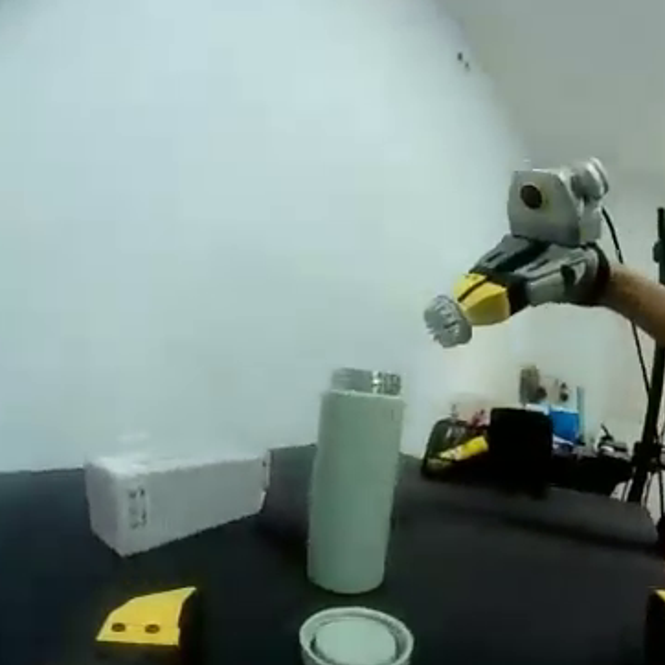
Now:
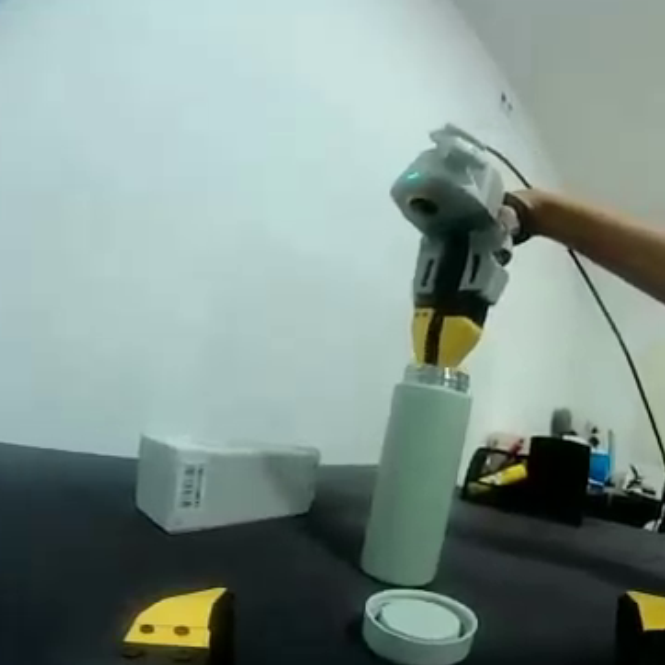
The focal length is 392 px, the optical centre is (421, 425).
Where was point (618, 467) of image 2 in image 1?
[587, 425]
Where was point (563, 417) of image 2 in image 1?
[530, 375]
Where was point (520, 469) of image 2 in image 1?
[481, 441]
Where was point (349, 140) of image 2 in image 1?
[292, 111]
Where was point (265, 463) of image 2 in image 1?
[208, 473]
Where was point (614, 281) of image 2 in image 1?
hidden
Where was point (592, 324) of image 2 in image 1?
hidden
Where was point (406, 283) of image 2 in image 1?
[358, 253]
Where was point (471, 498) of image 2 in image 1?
[431, 475]
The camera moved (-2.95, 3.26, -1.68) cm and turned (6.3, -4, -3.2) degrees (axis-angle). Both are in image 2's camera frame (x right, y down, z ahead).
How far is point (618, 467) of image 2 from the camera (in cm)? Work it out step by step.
Same point in image 1: (587, 425)
Lens distortion: too large to triangulate
Depth: about 215.0 cm
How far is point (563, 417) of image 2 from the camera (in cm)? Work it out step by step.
Same point in image 1: (530, 375)
Lens distortion: small
Corrected for the turn = (530, 375) rotated by (-6.3, 4, 3.2) degrees = (561, 425)
Parallax in y = 425 - 417 = 8 px, too small to triangulate
Depth: about 224.3 cm
